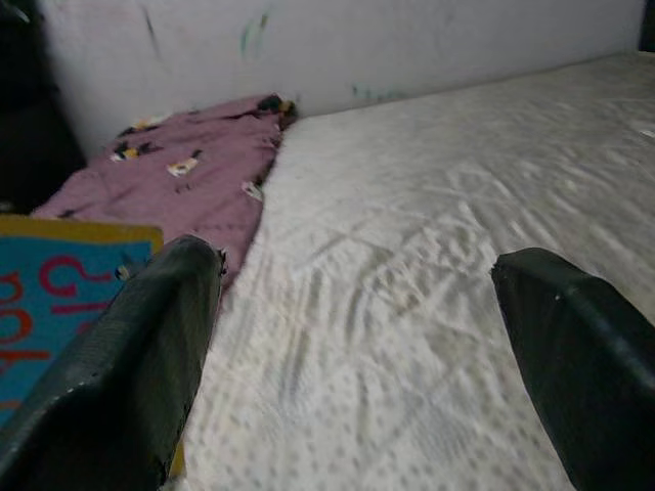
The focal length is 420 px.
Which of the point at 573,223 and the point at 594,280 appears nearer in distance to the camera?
the point at 594,280

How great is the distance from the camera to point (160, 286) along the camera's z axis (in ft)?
0.234

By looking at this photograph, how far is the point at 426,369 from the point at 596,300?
1.219 feet

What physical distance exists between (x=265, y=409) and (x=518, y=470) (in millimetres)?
229

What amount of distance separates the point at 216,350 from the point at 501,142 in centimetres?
69.6

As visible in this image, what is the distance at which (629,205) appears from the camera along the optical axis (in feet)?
1.941

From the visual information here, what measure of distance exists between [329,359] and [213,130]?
3.073 ft

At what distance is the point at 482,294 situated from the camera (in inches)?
19.46

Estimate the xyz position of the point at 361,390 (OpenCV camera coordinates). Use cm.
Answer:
(3.3, 14.6, 41.2)

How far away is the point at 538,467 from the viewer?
32.0 centimetres

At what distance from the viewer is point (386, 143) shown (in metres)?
0.984

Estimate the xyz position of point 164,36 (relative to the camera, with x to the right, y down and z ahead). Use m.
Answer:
(-0.484, -0.608, 1.227)

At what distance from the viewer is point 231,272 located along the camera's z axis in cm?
62.6

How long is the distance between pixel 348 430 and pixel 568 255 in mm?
355

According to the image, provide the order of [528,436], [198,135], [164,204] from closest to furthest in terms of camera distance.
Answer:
[528,436]
[164,204]
[198,135]

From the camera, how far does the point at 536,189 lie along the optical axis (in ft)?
2.220

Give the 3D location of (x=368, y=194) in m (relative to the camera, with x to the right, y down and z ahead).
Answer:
(0.076, -0.088, 0.778)

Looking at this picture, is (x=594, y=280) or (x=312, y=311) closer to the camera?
(x=594, y=280)

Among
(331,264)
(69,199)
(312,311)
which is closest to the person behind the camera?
(312,311)

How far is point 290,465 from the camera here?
361 mm

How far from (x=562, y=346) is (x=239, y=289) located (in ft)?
1.813

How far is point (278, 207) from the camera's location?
31.80 inches

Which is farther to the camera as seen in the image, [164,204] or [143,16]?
[143,16]
